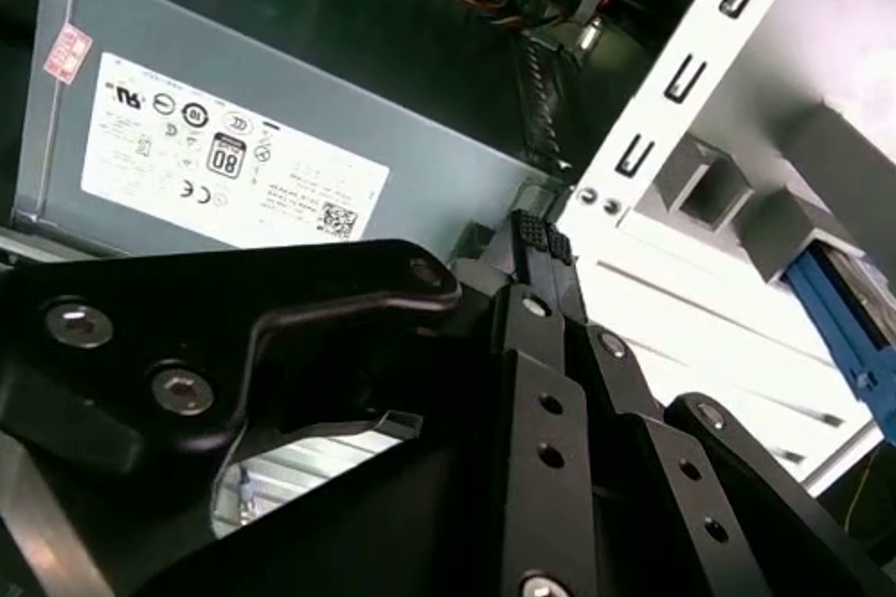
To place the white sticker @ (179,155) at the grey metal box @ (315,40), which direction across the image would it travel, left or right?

right

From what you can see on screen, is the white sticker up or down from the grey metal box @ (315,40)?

down

